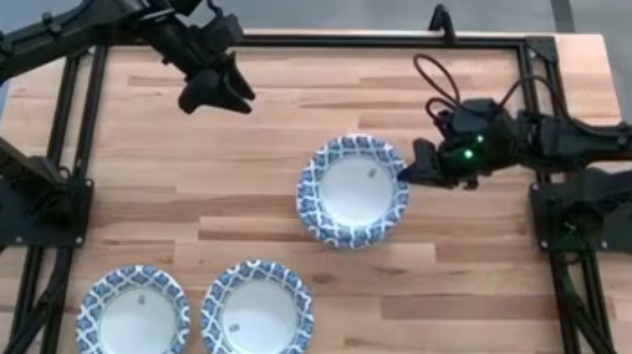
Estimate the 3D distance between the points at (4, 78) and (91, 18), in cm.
12.6
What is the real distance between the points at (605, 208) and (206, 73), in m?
0.64
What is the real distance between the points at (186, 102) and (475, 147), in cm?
43.4
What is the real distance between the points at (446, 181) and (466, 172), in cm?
6.8
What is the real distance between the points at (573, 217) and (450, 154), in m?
0.23
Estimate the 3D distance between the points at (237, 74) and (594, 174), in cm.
58.0
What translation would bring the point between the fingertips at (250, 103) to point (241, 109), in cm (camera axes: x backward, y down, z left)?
2.4, 0.9, 1.1
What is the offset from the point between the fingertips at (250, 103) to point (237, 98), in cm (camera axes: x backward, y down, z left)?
3.9, -0.6, 1.5
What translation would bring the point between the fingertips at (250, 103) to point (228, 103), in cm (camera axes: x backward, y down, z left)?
3.5, 0.2, 2.9
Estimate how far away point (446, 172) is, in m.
0.91
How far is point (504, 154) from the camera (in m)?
0.84
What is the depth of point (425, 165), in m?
0.84
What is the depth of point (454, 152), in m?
0.89
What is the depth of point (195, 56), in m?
0.83
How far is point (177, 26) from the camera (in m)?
0.82
